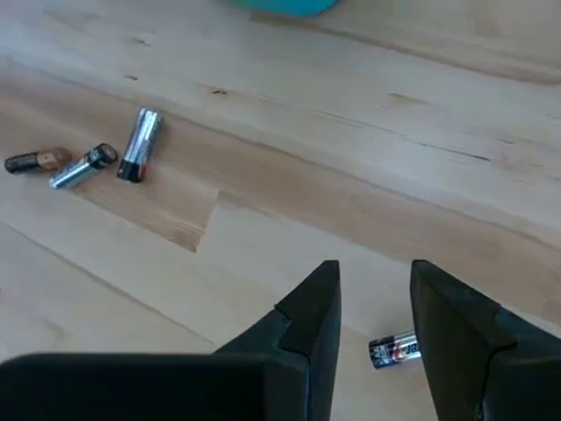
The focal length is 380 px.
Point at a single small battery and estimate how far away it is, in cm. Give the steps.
Location: (393, 349)
Opposite edges: (390, 335), (397, 362)
Size in the image = sqrt((397 - 390)**2 + (362 - 335)**2) = 28 px
True size ~ 1.3 cm
Distance from the camera = focal length * true size / size in the image = 380 * 1.3 / 28 = 17.6 cm
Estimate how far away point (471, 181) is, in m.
0.200
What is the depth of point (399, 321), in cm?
20.1
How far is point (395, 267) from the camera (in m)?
0.205
